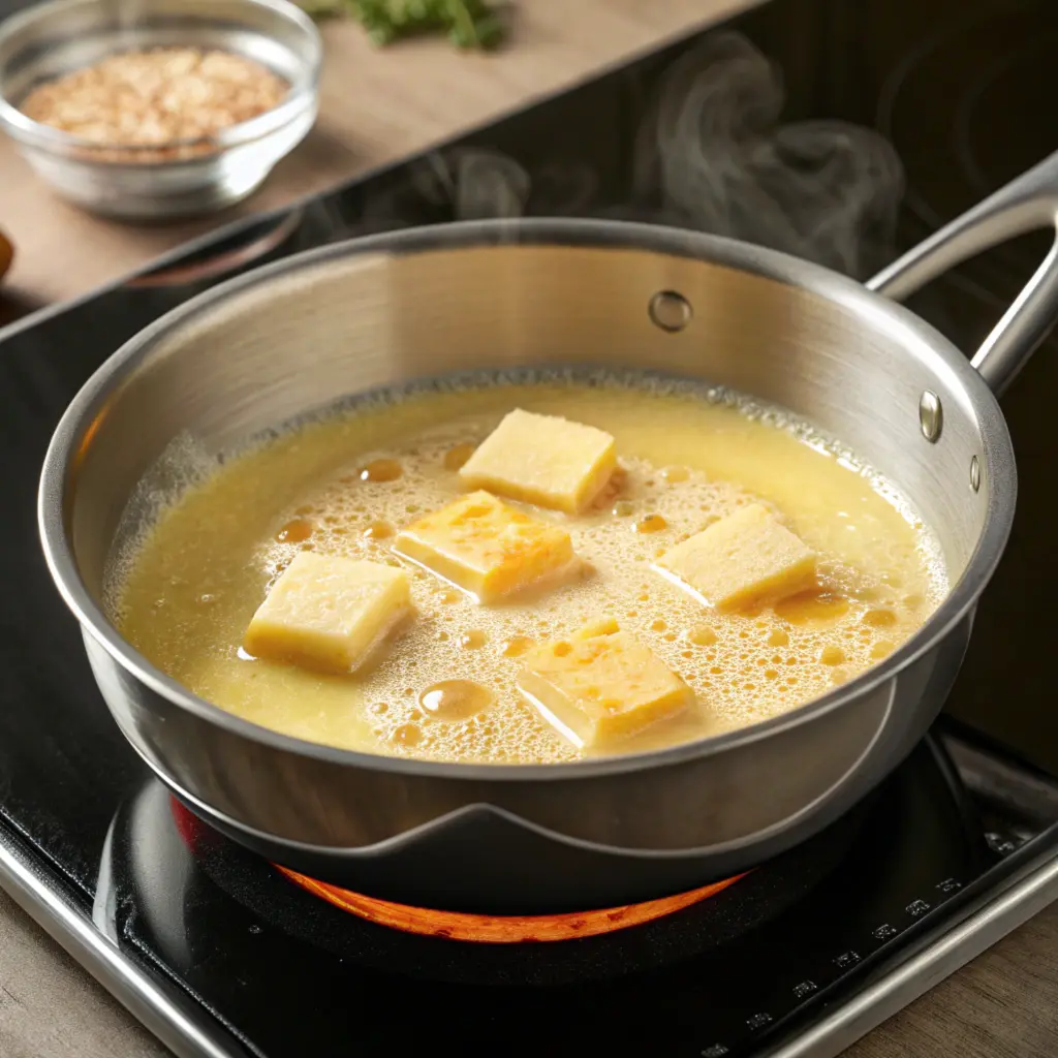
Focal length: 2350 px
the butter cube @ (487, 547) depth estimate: 0.60 m.
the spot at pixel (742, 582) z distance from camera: 0.59 m.
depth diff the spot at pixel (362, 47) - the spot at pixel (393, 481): 0.22 m.
